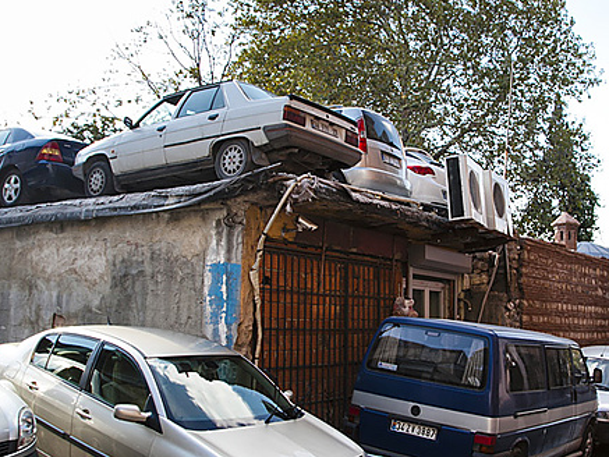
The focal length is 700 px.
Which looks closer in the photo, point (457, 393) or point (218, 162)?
point (457, 393)

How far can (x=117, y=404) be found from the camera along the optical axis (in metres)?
5.95

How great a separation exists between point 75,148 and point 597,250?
28.4m

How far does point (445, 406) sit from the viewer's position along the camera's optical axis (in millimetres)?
6916

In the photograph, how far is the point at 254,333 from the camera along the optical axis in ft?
27.5

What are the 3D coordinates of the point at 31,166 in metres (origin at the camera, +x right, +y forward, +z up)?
(-4.37, 11.98, 0.99)

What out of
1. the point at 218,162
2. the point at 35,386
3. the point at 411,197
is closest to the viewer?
the point at 35,386

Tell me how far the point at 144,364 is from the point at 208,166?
4389 mm

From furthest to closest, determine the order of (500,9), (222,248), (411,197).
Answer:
(500,9)
(411,197)
(222,248)

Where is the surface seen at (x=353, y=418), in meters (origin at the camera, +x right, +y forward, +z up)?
(0.54, 7.64, -2.08)

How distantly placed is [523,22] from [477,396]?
19.6m

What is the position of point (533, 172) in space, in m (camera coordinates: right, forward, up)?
(7.85, 23.56, 1.96)

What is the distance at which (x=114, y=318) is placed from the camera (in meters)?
9.13

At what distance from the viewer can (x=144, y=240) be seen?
8.94 m

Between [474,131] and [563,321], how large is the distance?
9929 millimetres

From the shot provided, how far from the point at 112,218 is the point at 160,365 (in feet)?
12.5

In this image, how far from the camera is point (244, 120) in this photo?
9.43 metres

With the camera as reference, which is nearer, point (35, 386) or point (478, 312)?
point (35, 386)

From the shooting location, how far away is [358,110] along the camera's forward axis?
1099 centimetres

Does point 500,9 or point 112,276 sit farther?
point 500,9

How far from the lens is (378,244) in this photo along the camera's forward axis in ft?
35.1

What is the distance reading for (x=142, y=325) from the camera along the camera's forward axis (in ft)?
29.1

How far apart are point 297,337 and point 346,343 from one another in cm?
112
